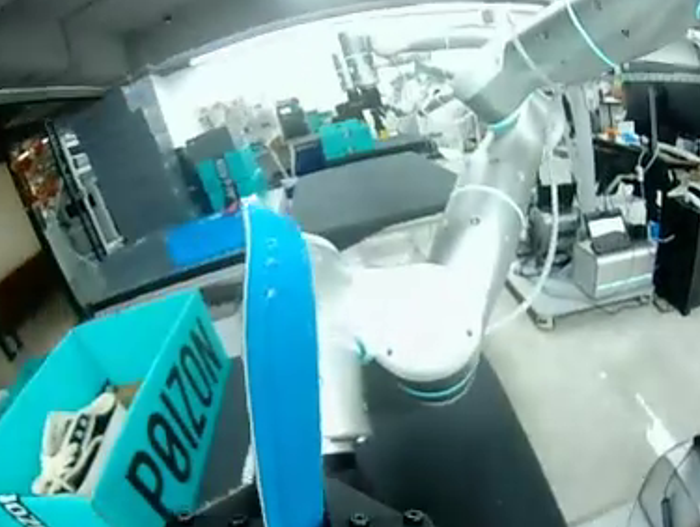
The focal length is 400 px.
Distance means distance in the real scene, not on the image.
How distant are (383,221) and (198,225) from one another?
0.66 m

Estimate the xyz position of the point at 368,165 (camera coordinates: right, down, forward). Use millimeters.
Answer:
(108, -529, 2085)

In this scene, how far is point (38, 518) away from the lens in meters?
0.24

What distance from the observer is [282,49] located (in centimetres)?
426.0

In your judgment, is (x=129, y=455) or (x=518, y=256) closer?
(x=129, y=455)

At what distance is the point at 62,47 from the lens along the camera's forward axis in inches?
108.69

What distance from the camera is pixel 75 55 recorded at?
304.7 centimetres

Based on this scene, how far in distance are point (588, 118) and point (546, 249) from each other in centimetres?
80.1

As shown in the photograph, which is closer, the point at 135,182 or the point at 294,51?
the point at 135,182

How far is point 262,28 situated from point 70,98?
2.35m

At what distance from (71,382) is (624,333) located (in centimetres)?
202.1

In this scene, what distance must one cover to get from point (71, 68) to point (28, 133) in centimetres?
86.6

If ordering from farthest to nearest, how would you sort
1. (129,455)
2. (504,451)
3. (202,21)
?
(202,21) → (504,451) → (129,455)

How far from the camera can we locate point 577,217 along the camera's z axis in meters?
2.00

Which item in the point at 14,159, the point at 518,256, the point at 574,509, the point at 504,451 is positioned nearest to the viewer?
the point at 504,451

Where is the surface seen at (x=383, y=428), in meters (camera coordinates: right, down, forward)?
(0.045, 0.199, 0.452)

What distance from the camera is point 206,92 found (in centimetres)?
434.6

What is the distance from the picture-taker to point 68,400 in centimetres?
50.8

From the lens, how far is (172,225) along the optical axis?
1.60 metres

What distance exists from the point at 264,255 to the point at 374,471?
0.39 meters

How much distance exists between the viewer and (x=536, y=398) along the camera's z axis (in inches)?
51.77

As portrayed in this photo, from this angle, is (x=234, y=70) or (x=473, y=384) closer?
(x=473, y=384)

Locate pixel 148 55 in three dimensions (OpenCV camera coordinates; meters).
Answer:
(-2.290, -2.696, 3.908)
